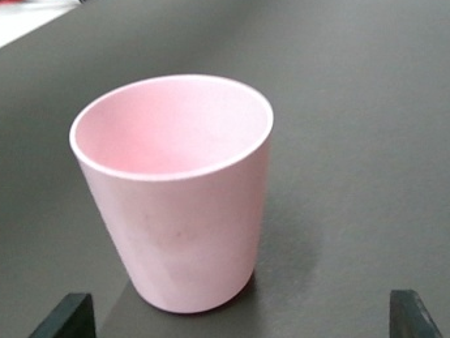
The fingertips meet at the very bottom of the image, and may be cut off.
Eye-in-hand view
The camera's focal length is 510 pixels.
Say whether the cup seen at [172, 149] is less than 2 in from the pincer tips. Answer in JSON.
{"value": false}
